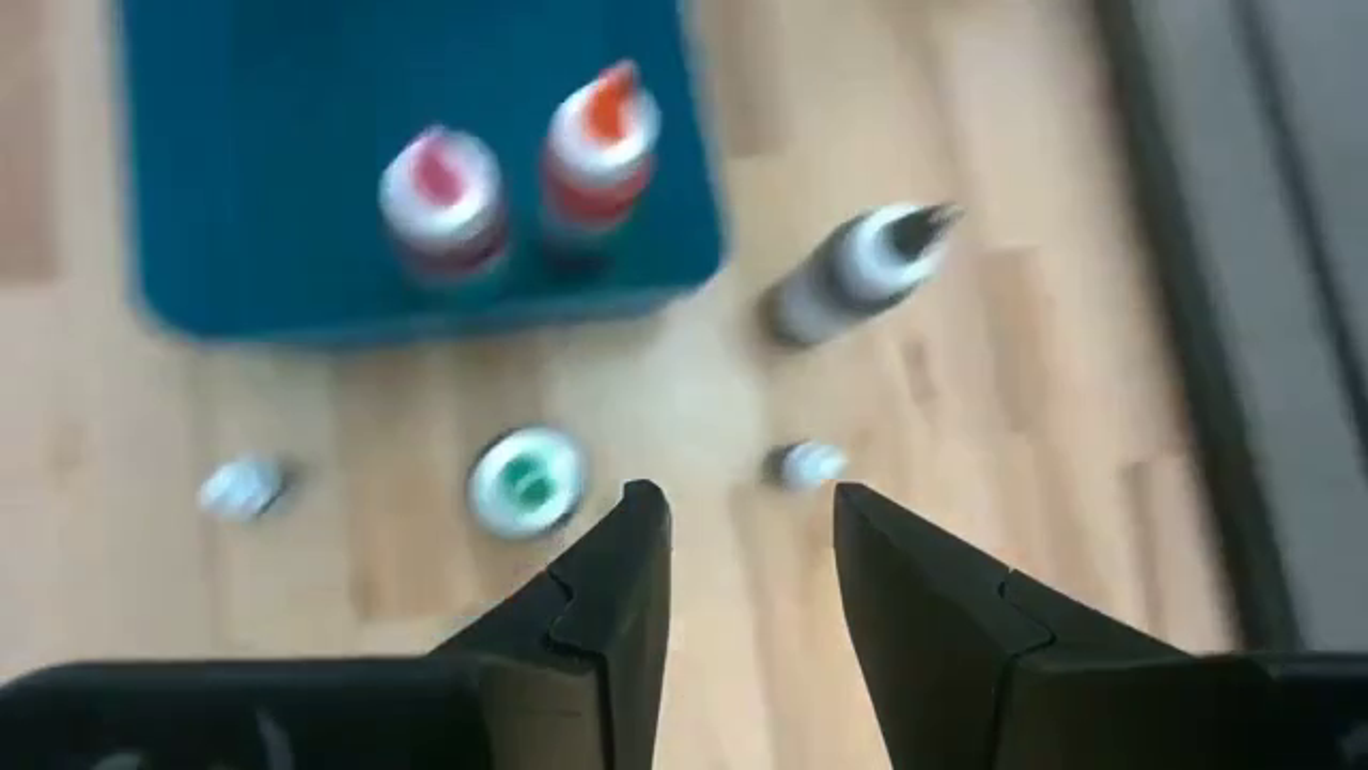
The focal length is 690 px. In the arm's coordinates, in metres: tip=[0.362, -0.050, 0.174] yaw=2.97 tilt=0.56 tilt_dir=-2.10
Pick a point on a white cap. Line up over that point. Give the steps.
White cap: pixel (443, 217)
Spot straight below the gripper: (618, 502)
Offset right in the picture ≈ -0.062 m
Offset up in the picture ≈ 0.079 m
Picture right, in the arm's axes = (cos(yaw), sin(yaw)) = (cos(2.97), sin(2.97)) = (-0.985, 0.171)
Picture up, in the arm's axes = (-sin(yaw), cos(yaw)) = (-0.171, -0.985)
Move = offset right * picture right + offset up * picture up = -0.062 * (-0.985, 0.171) + 0.079 * (-0.171, -0.985) = (0.048, -0.088) m
Target = tip + move = (0.362, -0.050) + (0.048, -0.088) = (0.410, -0.138) m
Distance to move = sqrt(0.048^2 + (-0.088)^2) = 0.100 m
Lined up before the move (within 0.02 m)? 0.100 >= 0.02, so no
